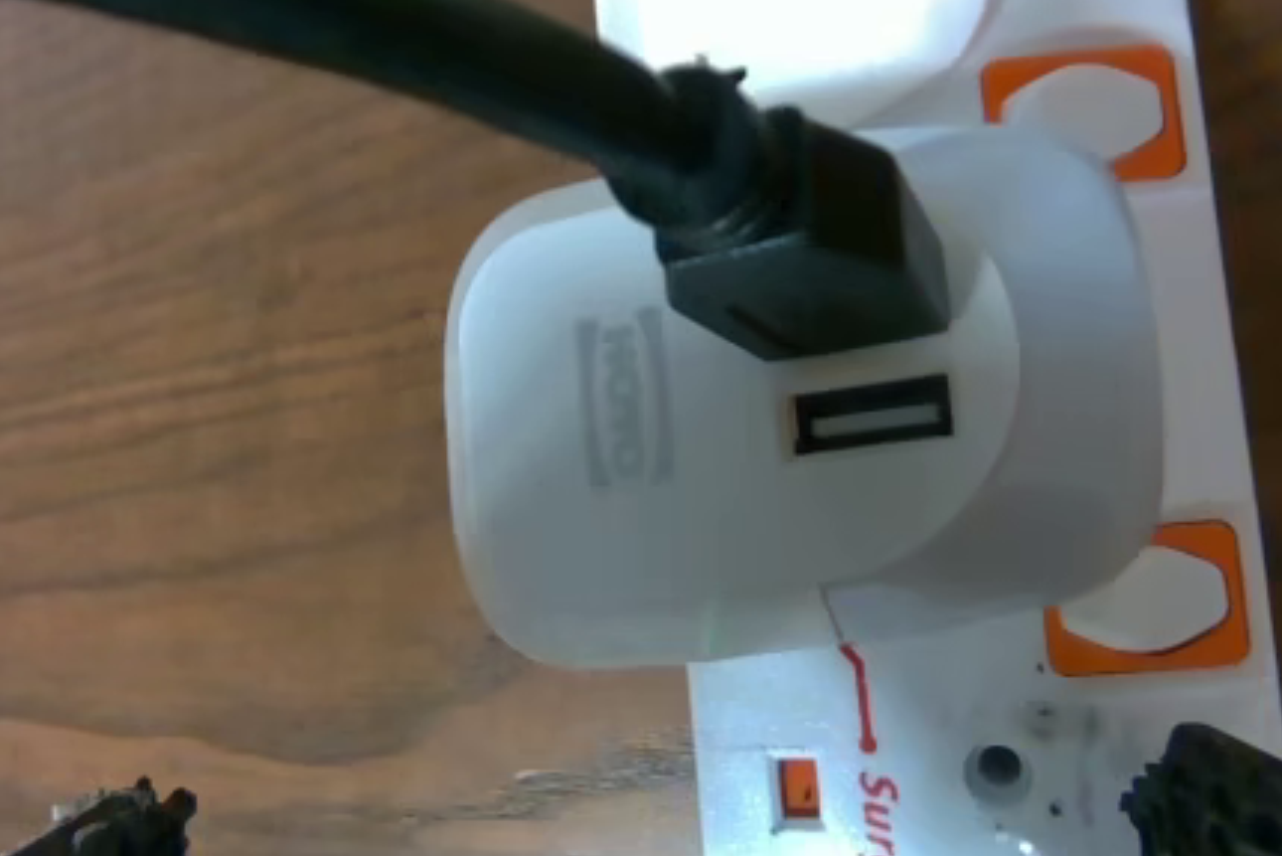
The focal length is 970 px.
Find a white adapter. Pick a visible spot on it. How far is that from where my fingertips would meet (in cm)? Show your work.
Where the fingertips would meet: at (626, 849), depth ≈ 9.5 cm
White adapter: at (720, 502), depth ≈ 8.4 cm
Ahead = object depth - fingertip depth = 8.4 - 9.5 = -1.1 cm
Right of the fingertips ≈ 0.8 cm
Down from the fingertips ≈ -3.4 cm
Distance = √(ahead² + right² + down²) = √((-1.1)² + 0.8² + (-3.4)²) = 3.7 cm
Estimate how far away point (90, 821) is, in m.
0.09
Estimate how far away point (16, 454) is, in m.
0.20
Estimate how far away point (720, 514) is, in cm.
8.4
